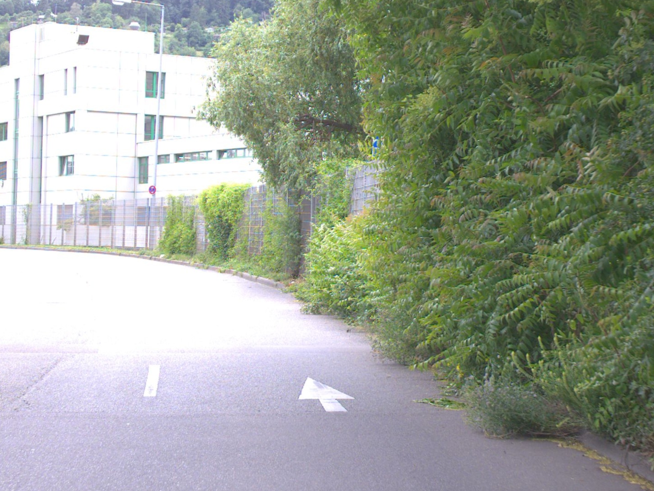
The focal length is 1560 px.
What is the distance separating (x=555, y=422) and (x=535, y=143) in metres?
1.99

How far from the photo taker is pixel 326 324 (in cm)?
2519

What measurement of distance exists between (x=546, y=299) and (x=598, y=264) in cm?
160

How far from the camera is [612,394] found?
374 inches

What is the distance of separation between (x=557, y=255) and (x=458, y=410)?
237 centimetres

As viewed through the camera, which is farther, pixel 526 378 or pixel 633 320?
pixel 526 378

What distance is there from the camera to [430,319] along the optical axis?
609 inches

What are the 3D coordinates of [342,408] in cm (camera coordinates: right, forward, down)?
(14, 1360, 140)

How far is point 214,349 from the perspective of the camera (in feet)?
65.9

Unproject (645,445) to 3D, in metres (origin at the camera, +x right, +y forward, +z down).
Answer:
(2.01, 9.91, 1.25)

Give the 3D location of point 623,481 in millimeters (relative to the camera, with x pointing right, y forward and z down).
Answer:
(1813, 9605, 1430)

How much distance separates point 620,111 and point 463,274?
4049 millimetres

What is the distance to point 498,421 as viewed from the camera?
11.3 meters

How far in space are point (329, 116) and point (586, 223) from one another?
2938 centimetres

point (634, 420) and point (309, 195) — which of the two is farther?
point (309, 195)

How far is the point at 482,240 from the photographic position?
12421 mm

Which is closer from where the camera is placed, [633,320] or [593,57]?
[633,320]

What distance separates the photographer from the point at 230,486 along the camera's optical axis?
9.37 metres

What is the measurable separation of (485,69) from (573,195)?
1331 mm

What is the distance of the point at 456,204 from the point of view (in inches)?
565

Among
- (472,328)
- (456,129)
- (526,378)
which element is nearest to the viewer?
(526,378)

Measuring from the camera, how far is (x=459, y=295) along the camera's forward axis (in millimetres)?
12866

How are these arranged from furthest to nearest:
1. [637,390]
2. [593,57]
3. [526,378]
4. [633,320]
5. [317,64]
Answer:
[317,64] > [526,378] > [593,57] > [637,390] > [633,320]
